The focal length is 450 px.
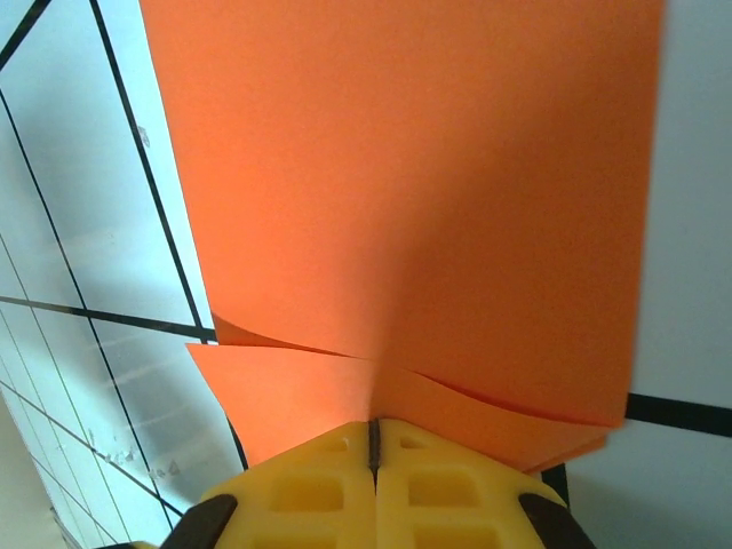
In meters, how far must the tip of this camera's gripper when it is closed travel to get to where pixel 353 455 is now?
0.019

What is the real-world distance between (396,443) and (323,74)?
0.209ft

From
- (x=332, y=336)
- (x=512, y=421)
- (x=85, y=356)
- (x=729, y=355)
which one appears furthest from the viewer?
(x=85, y=356)

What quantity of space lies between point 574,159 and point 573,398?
0.110 feet

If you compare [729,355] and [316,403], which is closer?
[729,355]

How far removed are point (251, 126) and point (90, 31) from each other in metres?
0.065

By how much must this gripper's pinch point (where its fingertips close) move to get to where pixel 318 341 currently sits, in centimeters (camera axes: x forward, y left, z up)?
(0.4, 1.2, 2.1)

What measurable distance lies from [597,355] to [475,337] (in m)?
0.018

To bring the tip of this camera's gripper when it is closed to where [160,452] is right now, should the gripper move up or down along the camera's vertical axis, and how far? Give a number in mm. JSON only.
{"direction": "down", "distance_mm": 42}

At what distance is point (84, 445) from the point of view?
303 millimetres

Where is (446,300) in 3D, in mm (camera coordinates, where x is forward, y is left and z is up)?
(73, -13, -3)

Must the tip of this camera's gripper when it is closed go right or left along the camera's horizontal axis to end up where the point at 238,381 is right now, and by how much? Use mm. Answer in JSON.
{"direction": "left", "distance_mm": 37}

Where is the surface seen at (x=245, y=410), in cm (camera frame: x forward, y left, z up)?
(12.8, 3.4, -3.7)

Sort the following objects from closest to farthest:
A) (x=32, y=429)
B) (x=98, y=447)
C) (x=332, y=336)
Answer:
(x=332, y=336) → (x=98, y=447) → (x=32, y=429)

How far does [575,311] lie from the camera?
60 mm

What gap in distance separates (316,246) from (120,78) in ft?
0.242

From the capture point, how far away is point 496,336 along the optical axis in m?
0.069

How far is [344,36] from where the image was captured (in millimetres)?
69

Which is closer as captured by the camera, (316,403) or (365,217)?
(365,217)

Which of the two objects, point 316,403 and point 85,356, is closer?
point 316,403

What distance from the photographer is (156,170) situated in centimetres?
11.8

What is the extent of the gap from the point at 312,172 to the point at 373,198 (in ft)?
0.046

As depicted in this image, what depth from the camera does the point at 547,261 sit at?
0.061 metres

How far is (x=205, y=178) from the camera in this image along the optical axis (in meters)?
0.104

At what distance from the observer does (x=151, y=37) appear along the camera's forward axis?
99 millimetres

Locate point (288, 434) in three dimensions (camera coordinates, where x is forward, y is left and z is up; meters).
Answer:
(0.117, 0.020, -0.040)

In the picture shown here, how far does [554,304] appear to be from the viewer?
0.062 metres
